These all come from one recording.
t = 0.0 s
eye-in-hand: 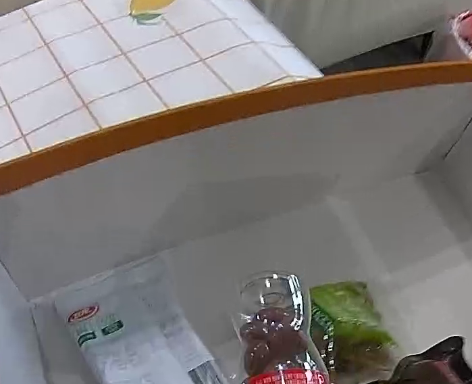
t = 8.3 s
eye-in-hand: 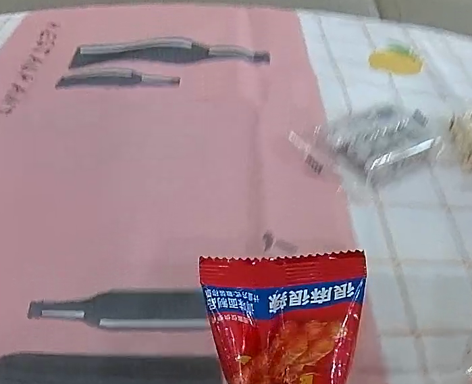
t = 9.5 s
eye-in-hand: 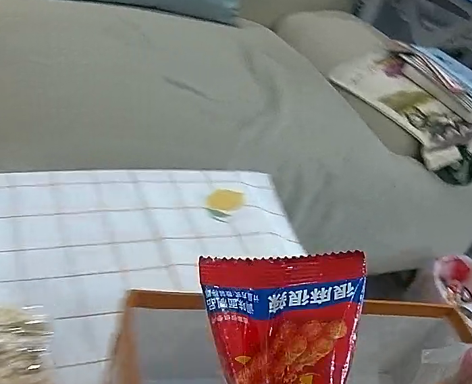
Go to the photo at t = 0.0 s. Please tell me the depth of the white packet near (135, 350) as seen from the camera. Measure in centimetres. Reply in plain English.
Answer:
Seen from the camera, the white packet near (135, 350) lies at a depth of 22.7 centimeters.
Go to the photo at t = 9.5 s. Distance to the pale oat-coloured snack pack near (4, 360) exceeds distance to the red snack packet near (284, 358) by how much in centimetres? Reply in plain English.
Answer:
With the red snack packet near (284, 358) set to zero depth, the pale oat-coloured snack pack near (4, 360) sits at 19.4 centimeters.
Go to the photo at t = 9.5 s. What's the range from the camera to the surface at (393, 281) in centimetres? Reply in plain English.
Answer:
Measured from the camera, the surface at (393, 281) is 108.6 centimeters away.
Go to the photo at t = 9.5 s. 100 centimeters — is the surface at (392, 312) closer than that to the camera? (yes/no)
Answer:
yes
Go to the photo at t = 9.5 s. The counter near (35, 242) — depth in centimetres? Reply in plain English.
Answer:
The z-distance from the camera to the counter near (35, 242) is 47.0 centimeters.
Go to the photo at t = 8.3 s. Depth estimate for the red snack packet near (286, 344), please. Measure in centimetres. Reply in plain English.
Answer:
From the lens, the red snack packet near (286, 344) is about 14.6 centimeters away.
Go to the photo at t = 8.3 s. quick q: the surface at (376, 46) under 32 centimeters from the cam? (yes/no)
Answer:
no
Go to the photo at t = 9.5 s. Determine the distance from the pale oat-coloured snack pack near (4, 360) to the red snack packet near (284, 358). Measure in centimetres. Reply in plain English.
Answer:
The estimated distance from the red snack packet near (284, 358) to the pale oat-coloured snack pack near (4, 360) is 28.2 centimeters.
